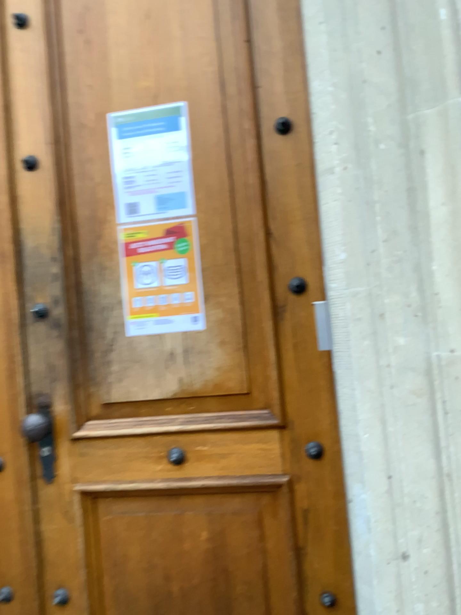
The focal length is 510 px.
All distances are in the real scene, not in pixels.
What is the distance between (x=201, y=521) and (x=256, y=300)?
1.93ft

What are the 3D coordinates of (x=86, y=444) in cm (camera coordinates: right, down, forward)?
(-38, 39, 137)

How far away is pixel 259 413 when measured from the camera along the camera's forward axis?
4.23 ft

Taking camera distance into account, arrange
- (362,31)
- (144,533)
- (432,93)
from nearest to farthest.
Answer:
(432,93)
(362,31)
(144,533)

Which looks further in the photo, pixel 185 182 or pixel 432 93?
pixel 185 182

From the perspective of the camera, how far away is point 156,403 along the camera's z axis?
1349 millimetres

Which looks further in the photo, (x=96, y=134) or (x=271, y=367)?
(x=96, y=134)

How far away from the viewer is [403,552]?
85 centimetres

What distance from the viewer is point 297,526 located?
126cm

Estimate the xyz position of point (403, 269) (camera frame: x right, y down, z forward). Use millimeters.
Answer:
(292, -53, 852)

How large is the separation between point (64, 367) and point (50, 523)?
423mm

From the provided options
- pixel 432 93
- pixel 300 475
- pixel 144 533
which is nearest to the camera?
pixel 432 93

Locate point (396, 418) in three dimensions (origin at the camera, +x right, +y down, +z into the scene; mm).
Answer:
(279, 196, 850)

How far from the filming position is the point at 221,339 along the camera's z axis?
4.32 feet

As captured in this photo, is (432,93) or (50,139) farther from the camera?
(50,139)

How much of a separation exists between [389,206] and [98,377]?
35.1 inches

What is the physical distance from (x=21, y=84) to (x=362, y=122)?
102 centimetres

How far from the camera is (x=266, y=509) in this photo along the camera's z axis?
129cm

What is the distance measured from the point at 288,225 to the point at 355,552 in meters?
0.74

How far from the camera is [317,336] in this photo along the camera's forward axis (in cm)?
101

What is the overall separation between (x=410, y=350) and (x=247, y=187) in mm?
652

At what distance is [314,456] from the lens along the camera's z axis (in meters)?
1.25

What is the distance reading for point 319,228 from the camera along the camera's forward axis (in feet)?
3.02
